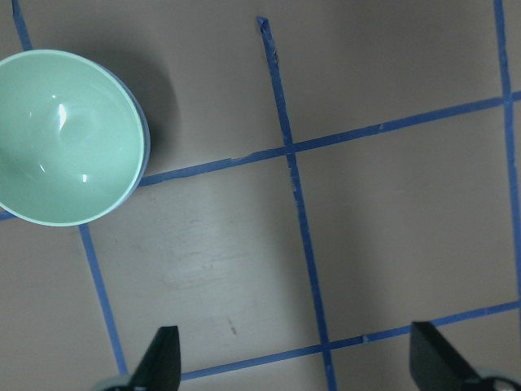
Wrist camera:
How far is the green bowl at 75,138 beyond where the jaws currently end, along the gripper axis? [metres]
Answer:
0.238
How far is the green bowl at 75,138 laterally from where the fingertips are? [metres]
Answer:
left 0.207
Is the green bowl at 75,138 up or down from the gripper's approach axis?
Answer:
up
